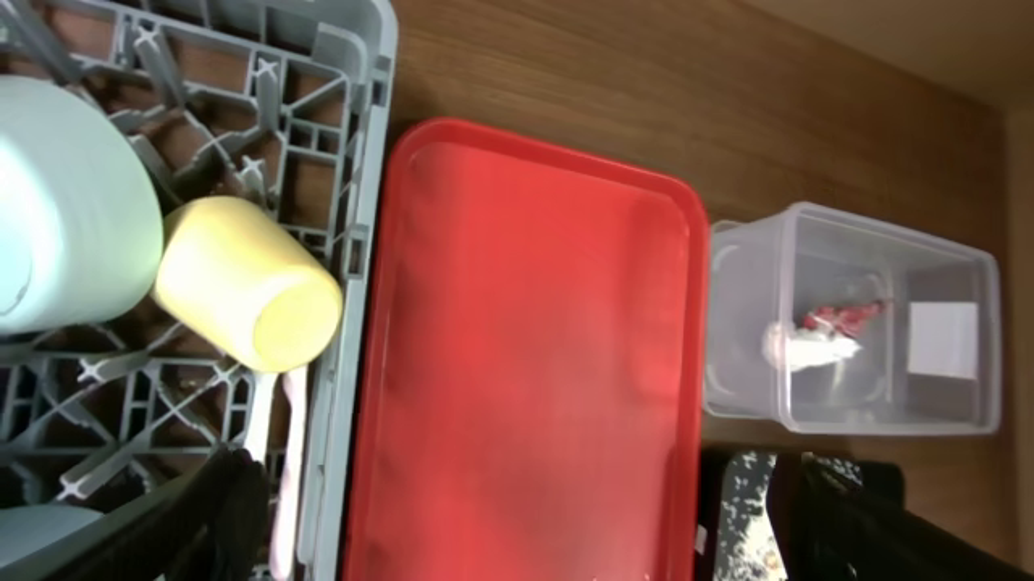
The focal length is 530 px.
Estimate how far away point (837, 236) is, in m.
0.502
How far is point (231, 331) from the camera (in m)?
0.236
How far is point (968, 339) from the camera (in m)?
0.543
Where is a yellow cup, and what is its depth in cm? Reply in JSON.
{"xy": [249, 291], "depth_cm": 23.4}
